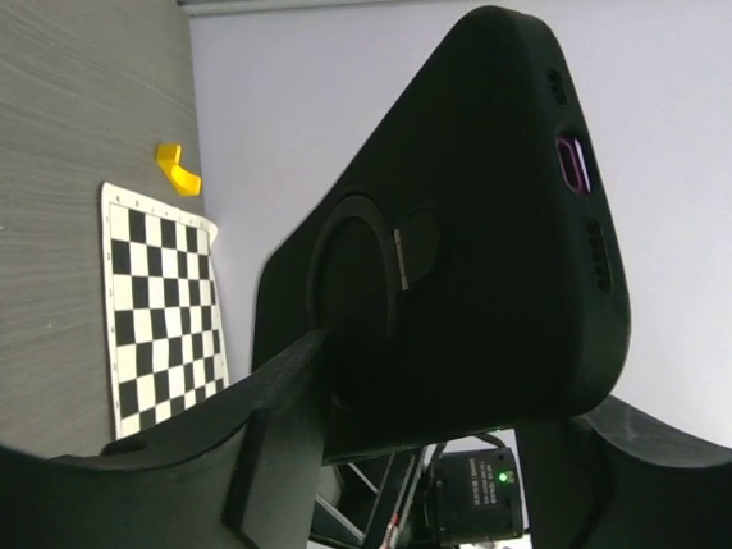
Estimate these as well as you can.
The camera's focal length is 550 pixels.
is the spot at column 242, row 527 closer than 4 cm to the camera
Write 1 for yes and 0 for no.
0
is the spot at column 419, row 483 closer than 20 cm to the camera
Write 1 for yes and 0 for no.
0
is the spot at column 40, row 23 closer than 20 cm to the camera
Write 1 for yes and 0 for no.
0
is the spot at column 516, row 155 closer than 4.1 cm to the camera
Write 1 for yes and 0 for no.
0
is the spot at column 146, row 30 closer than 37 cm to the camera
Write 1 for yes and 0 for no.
0
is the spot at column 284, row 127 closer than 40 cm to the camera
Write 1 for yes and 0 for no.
0
